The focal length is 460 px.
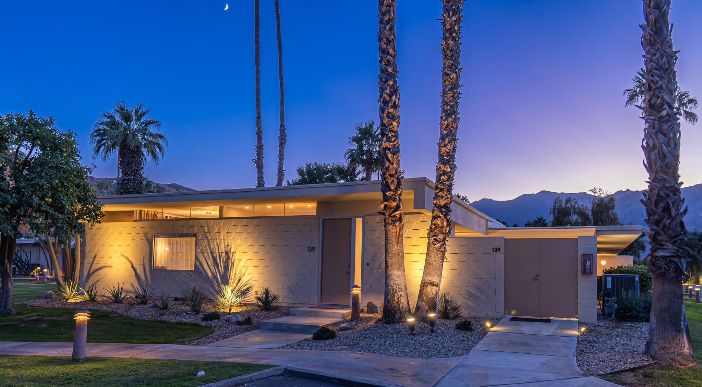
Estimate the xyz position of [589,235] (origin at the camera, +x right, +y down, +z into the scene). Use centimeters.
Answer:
(612, 108, 1180)

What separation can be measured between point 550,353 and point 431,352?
1.94m

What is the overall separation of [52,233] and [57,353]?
4.79 metres

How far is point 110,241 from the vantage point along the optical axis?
16062 millimetres

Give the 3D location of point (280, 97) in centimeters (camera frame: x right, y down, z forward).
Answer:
(-382, -523, 2497)

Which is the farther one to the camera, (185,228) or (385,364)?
(185,228)

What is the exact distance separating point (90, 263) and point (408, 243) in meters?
11.6

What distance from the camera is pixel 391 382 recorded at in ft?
19.0

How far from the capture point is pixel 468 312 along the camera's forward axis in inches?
450

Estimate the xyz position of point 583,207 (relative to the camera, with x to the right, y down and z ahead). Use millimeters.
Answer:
(20969, 1296, 41438)

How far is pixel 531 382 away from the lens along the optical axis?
5.83m

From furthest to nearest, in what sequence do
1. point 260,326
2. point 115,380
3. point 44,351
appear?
point 260,326, point 44,351, point 115,380

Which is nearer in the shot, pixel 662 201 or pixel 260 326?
pixel 662 201

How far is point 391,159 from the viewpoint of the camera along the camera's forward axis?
945 cm

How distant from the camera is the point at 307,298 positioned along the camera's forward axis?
13023 mm

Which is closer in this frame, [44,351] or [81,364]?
[81,364]

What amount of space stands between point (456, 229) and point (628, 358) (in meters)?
7.85

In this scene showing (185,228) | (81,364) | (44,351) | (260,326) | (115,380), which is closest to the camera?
(115,380)

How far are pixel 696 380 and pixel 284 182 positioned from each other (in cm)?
3908

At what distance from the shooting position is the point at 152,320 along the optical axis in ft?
37.6

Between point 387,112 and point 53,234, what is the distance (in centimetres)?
888

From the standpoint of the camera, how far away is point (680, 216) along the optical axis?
22.1 feet

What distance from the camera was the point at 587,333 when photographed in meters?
9.47
